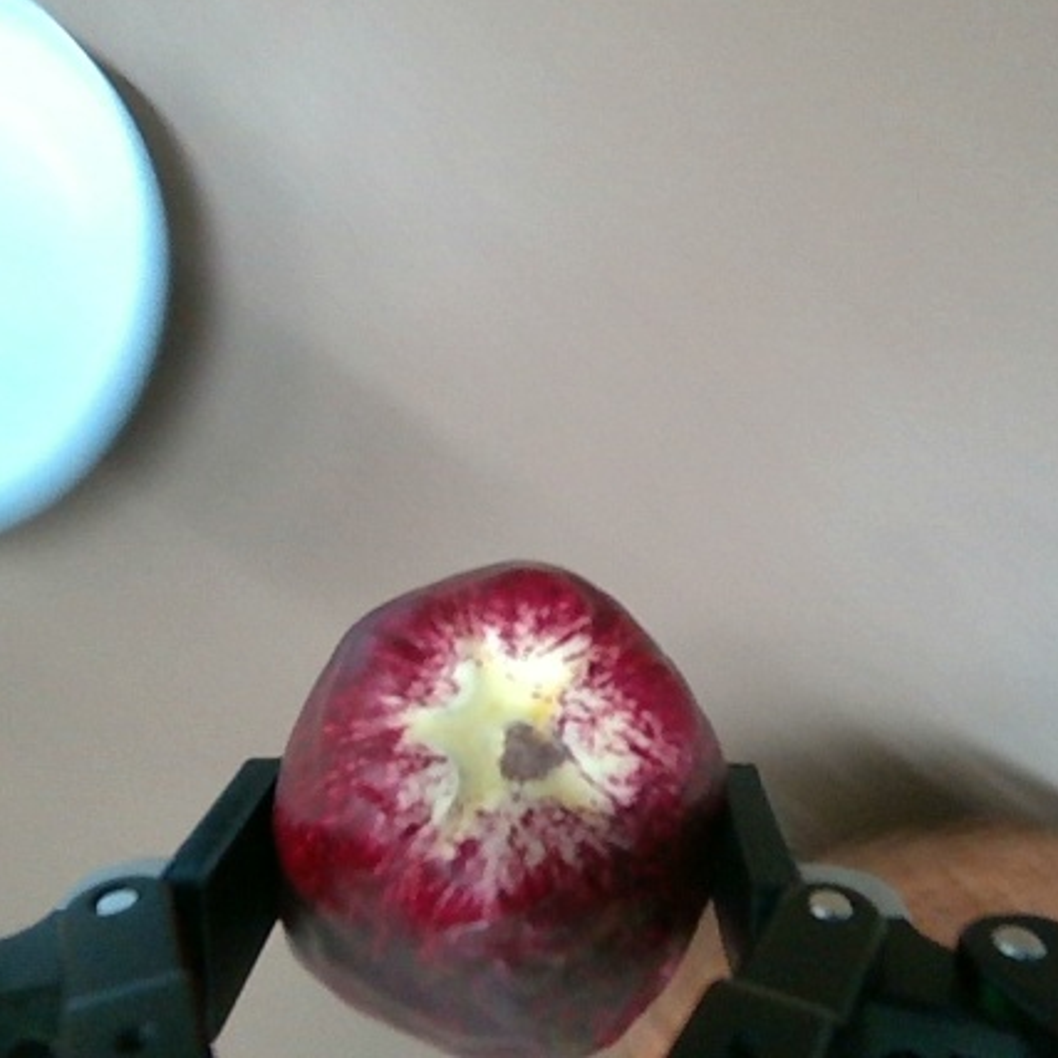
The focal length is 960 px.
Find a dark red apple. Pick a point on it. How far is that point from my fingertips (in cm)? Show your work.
Where the fingertips would meet: at (500, 837), depth ≈ 16.4 cm
Dark red apple: at (499, 786), depth ≈ 11.5 cm
Forward = object depth - fingertip depth = 11.5 - 16.4 = -4.9 cm
Right of the fingertips ≈ 0.3 cm
Down from the fingertips ≈ -2.5 cm
Straight-line distance = sqrt(forward^2 + right^2 + down^2) = sqrt((-4.9)^2 + 0.3^2 + (-2.5)^2) = 5.5 cm
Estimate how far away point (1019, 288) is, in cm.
32.6
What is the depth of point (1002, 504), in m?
0.331
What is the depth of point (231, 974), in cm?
12.7
